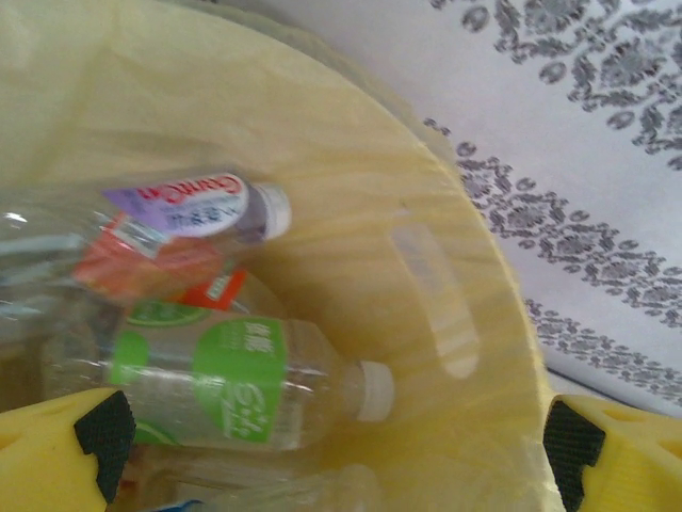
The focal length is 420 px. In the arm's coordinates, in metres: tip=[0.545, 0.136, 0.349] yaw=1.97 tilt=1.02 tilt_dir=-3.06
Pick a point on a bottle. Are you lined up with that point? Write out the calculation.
Bottle: pixel (209, 379)
Where the gripper would land if lowered vertically: (218, 446)
Offset right in the picture ≈ -0.011 m
Offset up in the picture ≈ 0.025 m
Picture right, in the arm's axes = (cos(yaw), sin(yaw)) = (cos(1.97), sin(1.97)) = (-0.389, 0.921)
Picture up, in the arm's axes = (-sin(yaw), cos(yaw)) = (-0.921, -0.389)
Move = offset right * picture right + offset up * picture up = -0.011 * (-0.389, 0.921) + 0.025 * (-0.921, -0.389) = (-0.019, -0.020) m
New position = tip + move = (0.545, 0.136) + (-0.019, -0.020) = (0.526, 0.116) m
Length of the move = sqrt((-0.019)^2 + (-0.020)^2) = 0.028 m
Lined up (within 0.02 m)? 0.028 >= 0.02, so no
